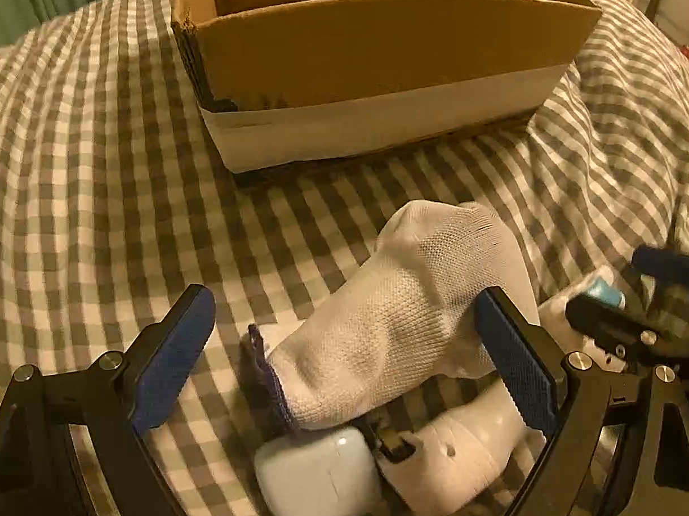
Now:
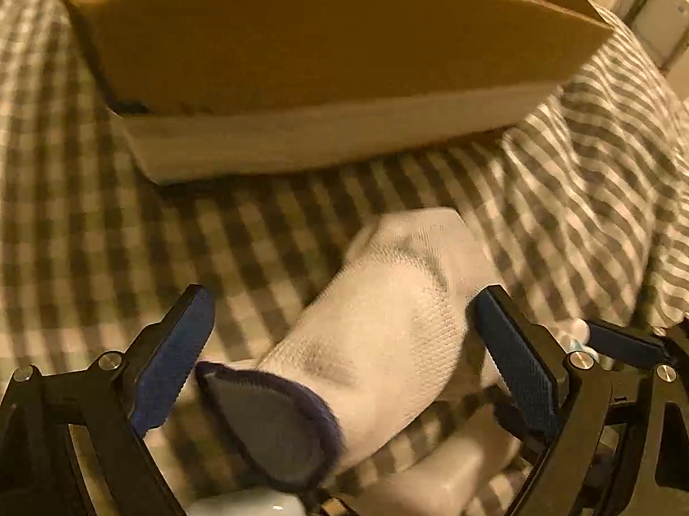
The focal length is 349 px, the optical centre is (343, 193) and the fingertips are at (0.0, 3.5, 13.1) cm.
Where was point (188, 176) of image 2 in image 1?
[261, 164]
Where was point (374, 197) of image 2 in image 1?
[418, 178]
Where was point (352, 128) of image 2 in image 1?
[392, 115]
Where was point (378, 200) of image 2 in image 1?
[422, 180]
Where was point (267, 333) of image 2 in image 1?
[328, 292]
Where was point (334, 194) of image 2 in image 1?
[382, 177]
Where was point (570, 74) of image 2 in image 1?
[576, 58]
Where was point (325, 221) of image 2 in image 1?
[377, 199]
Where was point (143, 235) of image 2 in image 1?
[222, 218]
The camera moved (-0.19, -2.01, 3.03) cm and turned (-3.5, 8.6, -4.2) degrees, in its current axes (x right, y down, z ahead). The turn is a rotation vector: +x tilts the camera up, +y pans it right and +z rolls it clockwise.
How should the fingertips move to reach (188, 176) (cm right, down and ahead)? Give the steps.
Same point in image 1: (261, 164)
Lens distortion: small
Without the rotation = (261, 164) rotated by (3.5, -8.6, 4.2) degrees = (206, 132)
Shift in y = 132 - 176 = -44 px
Pixels from centre = 132 - 193 = -61 px
Depth = (focal length × move down - pixels from centre × move ahead) / shift = (349 × (-2.01) - (-61) × 3.03) / (-44) = (-701.49 - (-184.83)) / (-44) = -516.66 / (-44) = 11.7 cm
Right of the camera ≈ -5.6 cm
Down from the camera ≈ -0.6 cm
From the fingertips = (right, down, depth) - fingertips = (-5.6, -0.6, 11.7) - (0.0, 3.5, 13.1) = (-5.6, -4.1, -1.4) cm
Between the fingers? no
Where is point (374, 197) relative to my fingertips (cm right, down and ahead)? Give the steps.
Same point in image 1: (418, 178)
Lens distortion: small
Without the rotation = (418, 178) rotated by (3.5, -8.6, 4.2) degrees = (366, 161)
Shift in y = 161 - 197 = -36 px
Pixels from centre = 161 - 193 = -32 px
Depth = (focal length × move down - pixels from centre × move ahead) / shift = (349 × (-2.01) - (-32) × 3.03) / (-36) = (-701.49 - (-96.96)) / (-36) = -604.53 / (-36) = 16.8 cm
Right of the camera = (x - centre x) × depth / focal length = (374 - 343) × 16.8 / 349 = 1.5 cm
Down from the camera = (y - centre y) × depth / focal length = (197 - 193) × 16.8 / 349 = 0.2 cm
From the fingertips = (right, down, depth) - fingertips = (1.5, 0.2, 16.8) - (0.0, 3.5, 13.1) = (1.5, -3.3, 3.7) cm
Between the fingers? no
